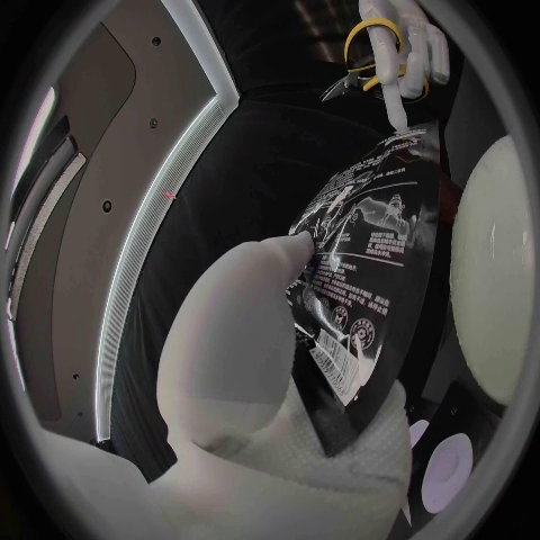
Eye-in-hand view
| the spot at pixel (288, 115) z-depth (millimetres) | 855 |
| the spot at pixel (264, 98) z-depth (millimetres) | 1003 |
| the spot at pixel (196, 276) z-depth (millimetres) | 807 |
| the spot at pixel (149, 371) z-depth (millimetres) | 814 |
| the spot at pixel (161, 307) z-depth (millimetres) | 875 |
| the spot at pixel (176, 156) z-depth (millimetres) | 983 |
